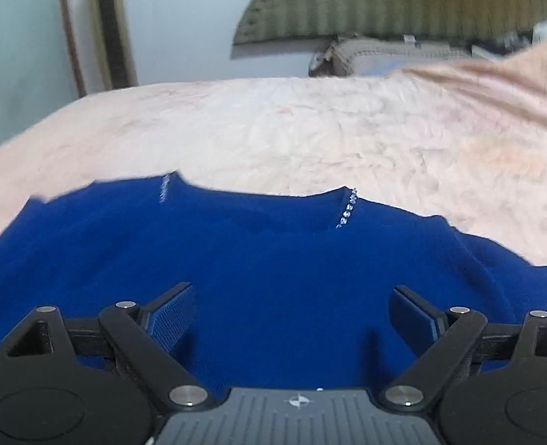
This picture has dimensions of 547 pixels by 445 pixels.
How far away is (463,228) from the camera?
0.254 metres

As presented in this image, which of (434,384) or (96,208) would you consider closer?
(434,384)

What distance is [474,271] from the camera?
205mm

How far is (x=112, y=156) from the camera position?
43.4 centimetres

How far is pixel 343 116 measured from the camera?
0.460m

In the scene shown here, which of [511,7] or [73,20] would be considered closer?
[511,7]

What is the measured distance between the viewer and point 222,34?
4.212 ft

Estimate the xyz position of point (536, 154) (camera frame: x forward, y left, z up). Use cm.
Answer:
(32.6, -29.0, 7.2)

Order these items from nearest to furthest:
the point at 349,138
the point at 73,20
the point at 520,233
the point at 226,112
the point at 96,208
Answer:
the point at 520,233 → the point at 96,208 → the point at 349,138 → the point at 226,112 → the point at 73,20

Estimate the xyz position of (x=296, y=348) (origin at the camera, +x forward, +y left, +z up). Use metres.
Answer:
(0.186, -0.011, -0.066)

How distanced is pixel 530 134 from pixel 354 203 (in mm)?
280

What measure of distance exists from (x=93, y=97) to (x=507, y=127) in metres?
0.797

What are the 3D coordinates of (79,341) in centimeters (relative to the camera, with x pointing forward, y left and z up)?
(8.5, 5.2, -3.2)

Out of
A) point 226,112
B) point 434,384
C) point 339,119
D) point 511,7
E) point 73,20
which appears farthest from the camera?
point 73,20

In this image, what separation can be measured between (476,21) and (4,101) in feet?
5.830

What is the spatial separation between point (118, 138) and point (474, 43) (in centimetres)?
110.6

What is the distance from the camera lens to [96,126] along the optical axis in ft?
1.777

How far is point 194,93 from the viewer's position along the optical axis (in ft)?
2.051

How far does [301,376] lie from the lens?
0.170 m

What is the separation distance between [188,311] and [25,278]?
206 mm

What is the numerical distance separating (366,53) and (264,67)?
0.523 meters

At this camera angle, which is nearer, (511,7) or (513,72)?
(513,72)

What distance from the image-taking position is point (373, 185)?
31.8 cm
